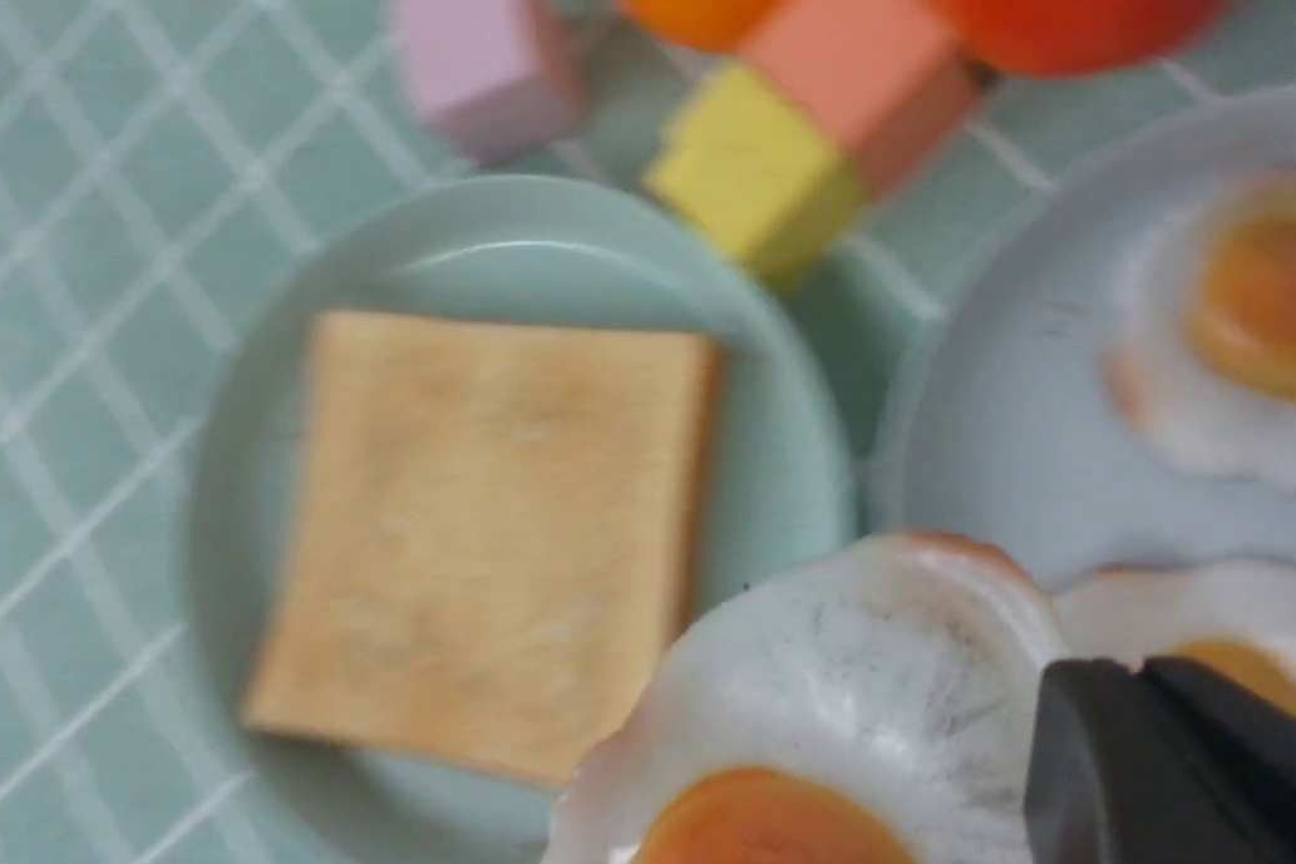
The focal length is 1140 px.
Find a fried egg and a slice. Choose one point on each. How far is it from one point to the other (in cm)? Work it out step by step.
Fried egg: pixel (1279, 361), depth: about 24.8 cm
Slice: pixel (481, 618), depth: about 28.5 cm
Offset in the image plane: about 18.9 cm
Depth offset = 28.5 - 24.8 = 3.7 cm
Distance = sqrt(offset in the image plane^2 + depth offset^2) = sqrt(18.9^2 + 3.7^2) = 19.3 cm
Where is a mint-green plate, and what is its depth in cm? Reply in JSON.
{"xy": [520, 248], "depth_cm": 31.8}
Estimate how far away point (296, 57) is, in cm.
36.3
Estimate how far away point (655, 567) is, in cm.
27.2
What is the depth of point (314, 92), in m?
0.36
